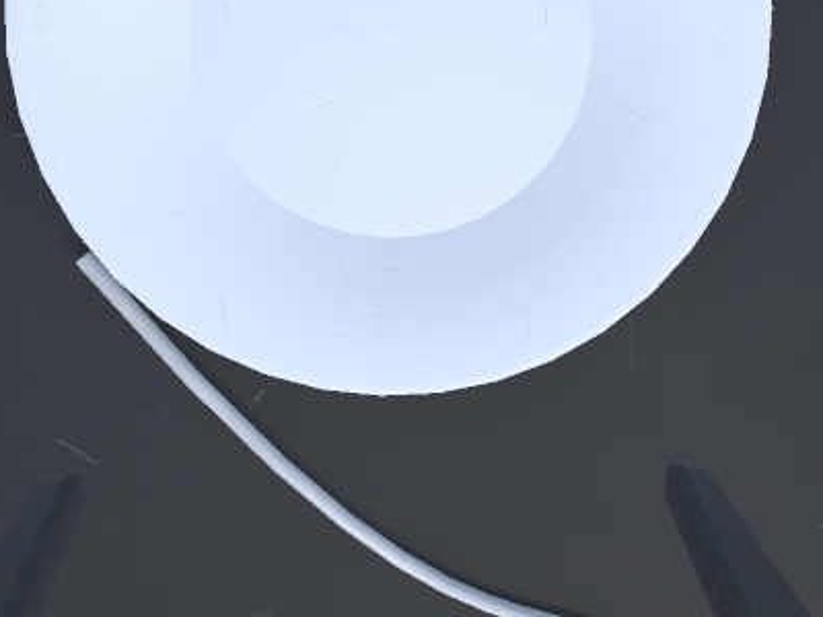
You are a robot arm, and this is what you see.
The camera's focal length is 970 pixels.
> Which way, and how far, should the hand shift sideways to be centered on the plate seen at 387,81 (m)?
right: 0.004 m
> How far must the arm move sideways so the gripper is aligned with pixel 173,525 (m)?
left: 0.063 m
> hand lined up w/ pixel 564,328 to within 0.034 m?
no
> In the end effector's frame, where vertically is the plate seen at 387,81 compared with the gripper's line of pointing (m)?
up: 0.030 m
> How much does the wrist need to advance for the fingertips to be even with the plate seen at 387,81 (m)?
0.120 m
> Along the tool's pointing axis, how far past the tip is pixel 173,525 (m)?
0.119 m
